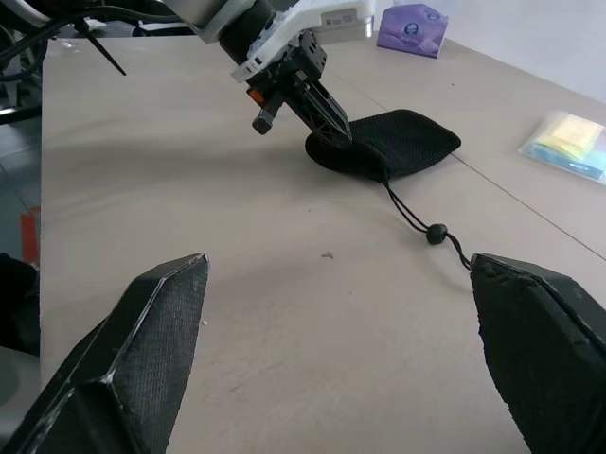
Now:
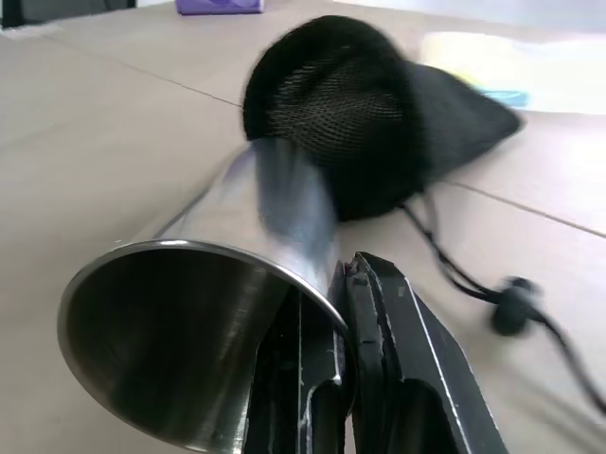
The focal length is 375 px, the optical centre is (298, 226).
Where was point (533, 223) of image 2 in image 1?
[551, 232]
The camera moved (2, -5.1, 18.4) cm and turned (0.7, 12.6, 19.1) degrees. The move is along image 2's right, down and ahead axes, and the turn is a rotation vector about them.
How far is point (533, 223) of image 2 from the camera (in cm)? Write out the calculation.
Same point in image 1: (551, 232)
Lens distortion: small
Corrected for the turn = (551, 232) rotated by (-0.7, -12.6, -19.1) degrees = (437, 174)
Parallax in x = 437 - 533 = -96 px
Pixels from centre = 437 - 298 = 139 px
Depth = (focal length × move right - pixels from centre × move ahead) / parallax = (375 × 2 - 139 × 18.4) / (-96) = (750 - 2557.6) / (-96) = -1807.6 / (-96) = 18.8 cm
